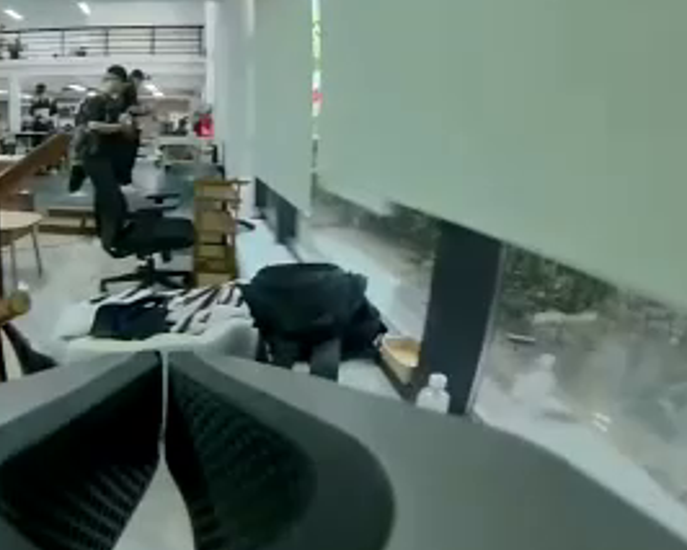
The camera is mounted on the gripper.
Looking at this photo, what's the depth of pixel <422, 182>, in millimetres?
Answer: 893
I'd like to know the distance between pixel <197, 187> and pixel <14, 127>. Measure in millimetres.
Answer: 4128
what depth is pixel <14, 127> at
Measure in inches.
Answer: 156.0
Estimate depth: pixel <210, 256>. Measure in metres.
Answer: 2.909
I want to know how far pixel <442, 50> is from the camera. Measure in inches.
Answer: 29.7
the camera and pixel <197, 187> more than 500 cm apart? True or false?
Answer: false
